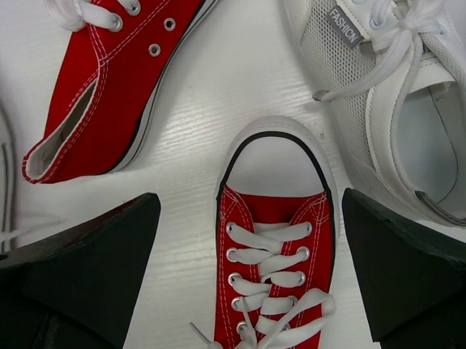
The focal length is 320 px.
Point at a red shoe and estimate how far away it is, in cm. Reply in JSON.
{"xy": [278, 227], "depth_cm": 20.7}
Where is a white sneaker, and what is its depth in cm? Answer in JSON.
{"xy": [387, 59], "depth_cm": 16.1}
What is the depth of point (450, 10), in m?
0.236
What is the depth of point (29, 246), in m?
0.086
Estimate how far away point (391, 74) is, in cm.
16.9
